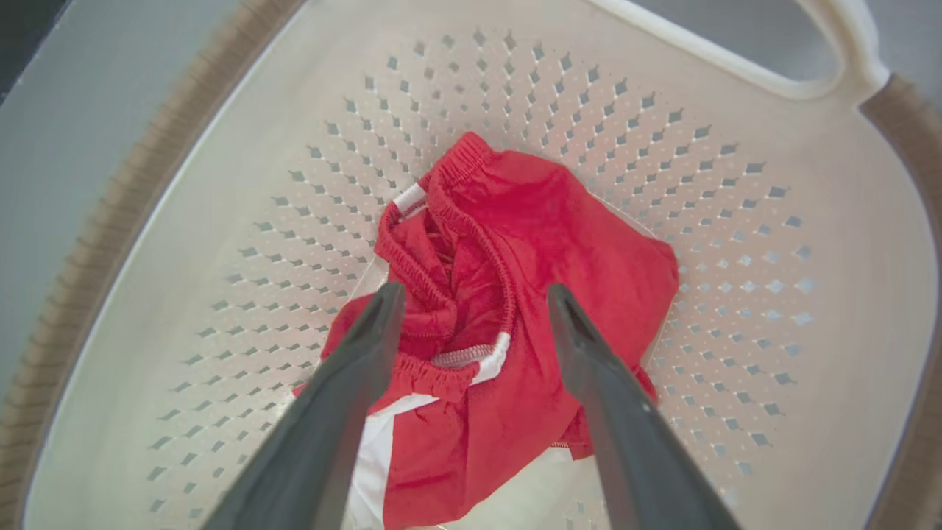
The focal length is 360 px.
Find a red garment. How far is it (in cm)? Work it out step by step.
Pixel: (515, 232)
Opposite edges: (504, 482), (538, 157)
Apparent size = sqrt((538 - 504)^2 + (482 - 157)^2) = 327 px
Physical size ≈ 18.2 cm
Depth = focal length * physical size / apparent size = 360 * 18.2 / 327 = 20.0 cm
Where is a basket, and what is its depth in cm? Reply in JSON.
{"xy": [770, 170], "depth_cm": 13.3}
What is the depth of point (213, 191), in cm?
11.6
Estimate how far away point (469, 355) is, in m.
0.18
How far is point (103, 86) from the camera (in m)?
0.25
